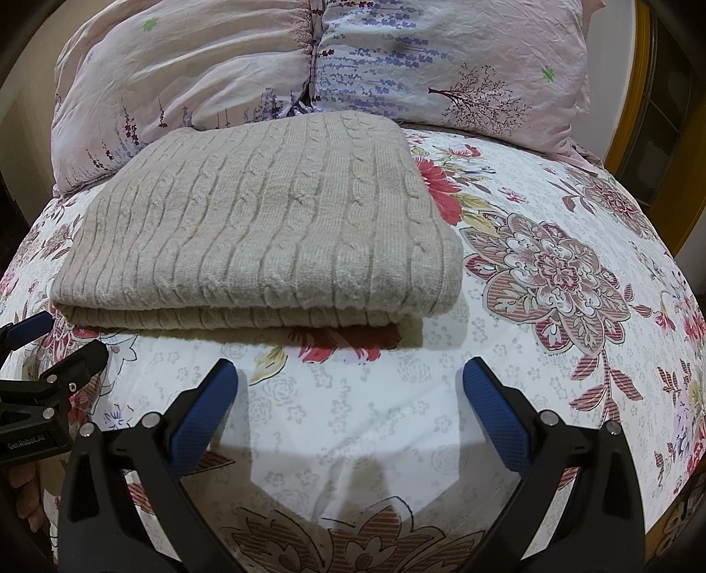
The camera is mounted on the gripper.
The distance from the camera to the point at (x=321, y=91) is 27.4 cm.
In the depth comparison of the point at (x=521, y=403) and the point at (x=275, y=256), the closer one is the point at (x=521, y=403).
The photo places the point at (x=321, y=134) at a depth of 16.4 cm.
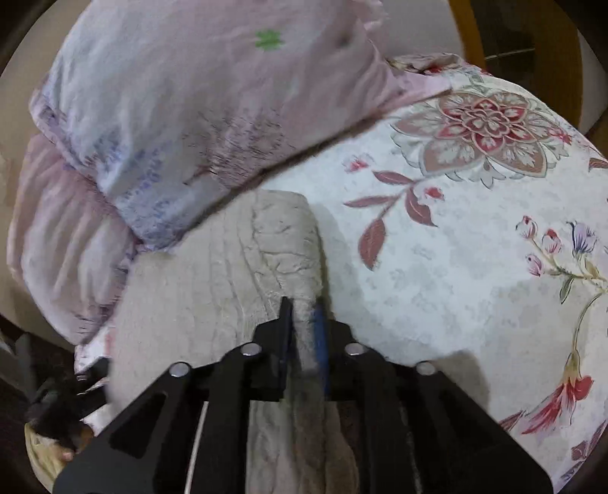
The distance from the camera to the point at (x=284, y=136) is 21.0 cm.
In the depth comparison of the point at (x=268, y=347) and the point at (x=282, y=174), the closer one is the point at (x=268, y=347).
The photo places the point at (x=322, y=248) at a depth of 16.8 cm.
